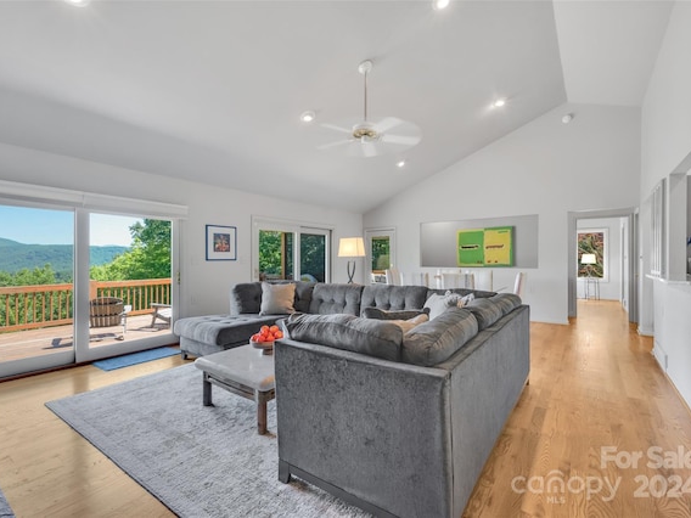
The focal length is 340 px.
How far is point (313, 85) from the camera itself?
354cm

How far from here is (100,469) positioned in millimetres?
1854

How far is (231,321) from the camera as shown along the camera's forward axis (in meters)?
3.85

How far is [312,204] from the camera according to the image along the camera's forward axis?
6.83 m

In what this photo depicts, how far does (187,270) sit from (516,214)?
18.5 feet

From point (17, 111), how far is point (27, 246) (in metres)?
1.35

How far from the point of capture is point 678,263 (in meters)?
3.25

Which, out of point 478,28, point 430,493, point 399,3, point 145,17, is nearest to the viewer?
point 430,493

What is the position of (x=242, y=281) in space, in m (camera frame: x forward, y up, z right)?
(5.52, -0.37, -1.70)

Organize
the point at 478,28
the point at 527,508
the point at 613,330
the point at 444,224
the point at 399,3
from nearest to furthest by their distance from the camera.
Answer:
the point at 527,508, the point at 399,3, the point at 478,28, the point at 613,330, the point at 444,224

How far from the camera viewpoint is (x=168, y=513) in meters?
1.54

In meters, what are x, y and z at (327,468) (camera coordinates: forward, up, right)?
(1.57, -0.98, -0.08)

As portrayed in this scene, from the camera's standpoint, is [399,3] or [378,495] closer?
[378,495]

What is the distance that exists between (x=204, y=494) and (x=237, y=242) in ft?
13.7

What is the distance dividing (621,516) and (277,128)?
431cm

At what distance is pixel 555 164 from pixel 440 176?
77.9 inches

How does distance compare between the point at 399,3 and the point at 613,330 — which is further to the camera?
the point at 613,330

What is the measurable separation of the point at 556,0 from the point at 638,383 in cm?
369

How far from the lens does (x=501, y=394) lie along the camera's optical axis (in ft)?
6.84

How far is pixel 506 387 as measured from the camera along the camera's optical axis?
7.26 ft

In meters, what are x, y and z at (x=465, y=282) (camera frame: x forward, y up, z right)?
(4.72, -0.33, 1.65)

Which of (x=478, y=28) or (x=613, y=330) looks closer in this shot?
(x=478, y=28)

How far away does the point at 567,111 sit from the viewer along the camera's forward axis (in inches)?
226
